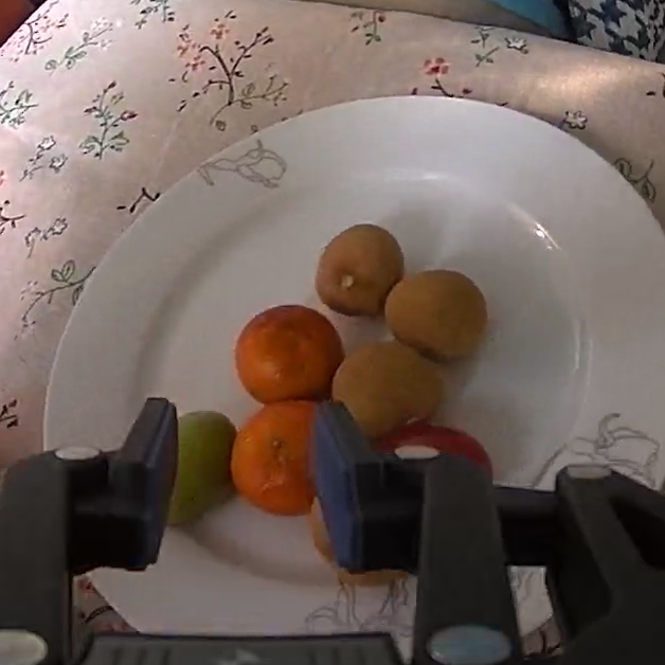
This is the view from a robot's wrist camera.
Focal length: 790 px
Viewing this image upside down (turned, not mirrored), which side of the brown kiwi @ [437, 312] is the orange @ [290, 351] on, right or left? right
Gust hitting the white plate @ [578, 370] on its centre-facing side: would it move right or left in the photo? right
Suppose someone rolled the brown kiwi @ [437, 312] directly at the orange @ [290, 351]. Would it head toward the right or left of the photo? left
